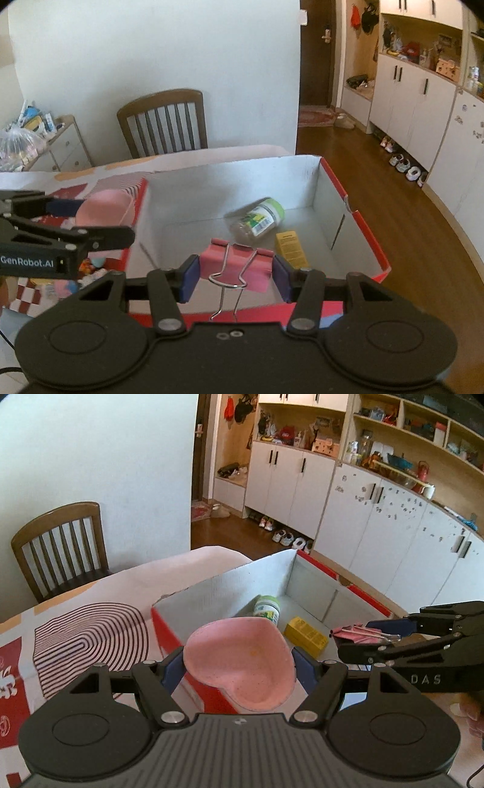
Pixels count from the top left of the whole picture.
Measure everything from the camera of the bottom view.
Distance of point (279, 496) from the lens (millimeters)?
2132 millimeters
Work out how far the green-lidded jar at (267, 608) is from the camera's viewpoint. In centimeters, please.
37.0 centimeters
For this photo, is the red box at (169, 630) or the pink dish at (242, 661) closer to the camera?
the pink dish
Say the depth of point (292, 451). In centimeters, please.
179.0 centimeters
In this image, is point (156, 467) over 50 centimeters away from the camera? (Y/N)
Y
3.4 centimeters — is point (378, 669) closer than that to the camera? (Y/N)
N
